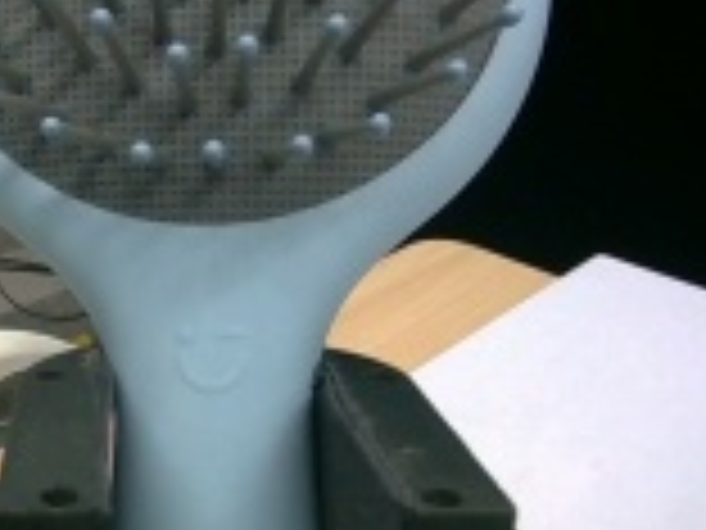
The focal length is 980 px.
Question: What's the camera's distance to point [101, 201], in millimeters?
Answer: That's 92 mm.

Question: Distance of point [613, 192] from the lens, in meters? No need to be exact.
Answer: Close to 1.04 m.

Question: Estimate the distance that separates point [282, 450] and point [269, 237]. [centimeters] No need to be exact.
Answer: Approximately 2 cm.

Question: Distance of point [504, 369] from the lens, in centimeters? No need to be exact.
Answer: Roughly 45 cm from the viewpoint.

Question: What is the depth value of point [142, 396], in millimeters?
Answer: Estimated at 92 mm.

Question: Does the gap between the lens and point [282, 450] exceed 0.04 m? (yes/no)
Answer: Yes.

